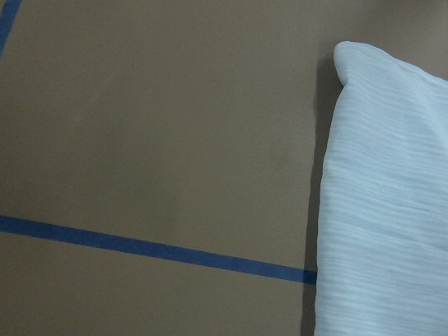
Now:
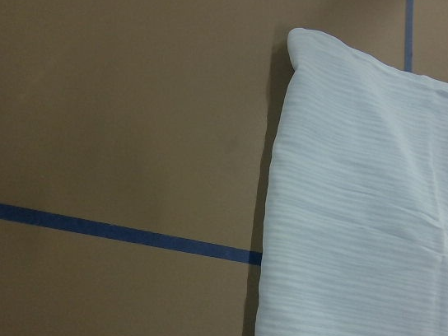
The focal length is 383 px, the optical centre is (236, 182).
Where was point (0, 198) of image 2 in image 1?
[61, 220]
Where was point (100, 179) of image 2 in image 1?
[156, 199]
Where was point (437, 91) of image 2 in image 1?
out of view
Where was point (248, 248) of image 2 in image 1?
[301, 267]
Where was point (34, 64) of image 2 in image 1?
[89, 86]
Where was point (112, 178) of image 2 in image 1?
[168, 198]
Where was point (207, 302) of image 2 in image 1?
[265, 323]
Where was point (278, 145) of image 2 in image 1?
[330, 161]
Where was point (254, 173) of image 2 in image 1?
[305, 190]
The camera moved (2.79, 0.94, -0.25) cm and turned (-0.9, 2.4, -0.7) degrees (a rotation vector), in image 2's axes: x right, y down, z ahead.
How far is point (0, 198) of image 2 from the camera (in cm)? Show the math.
In image 1: (61, 220)
Lens distortion: small
Without the rotation = (61, 220) rotated by (0.9, -2.4, 0.7) degrees = (41, 212)
Parallax in x = 41 - 0 = 41 px
Pixels from centre = 41 - 236 = -195 px
Depth = (focal length × move right - pixels from centre × move ahead) / parallax = (383 × 2.79 - (-195) × (-0.25)) / 41 = (1068.57 - 48.75) / 41 = 1019.82 / 41 = 24.9 cm
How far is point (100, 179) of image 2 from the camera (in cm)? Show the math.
In image 1: (156, 199)
Lens distortion: small
Without the rotation = (156, 199) rotated by (0.9, -2.4, 0.7) degrees = (139, 192)
Parallax in x = 139 - 100 = 39 px
Pixels from centre = 139 - 236 = -97 px
Depth = (focal length × move right - pixels from centre × move ahead) / parallax = (383 × 2.79 - (-97) × (-0.25)) / 39 = (1068.57 - 24.25) / 39 = 1044.32 / 39 = 26.8 cm
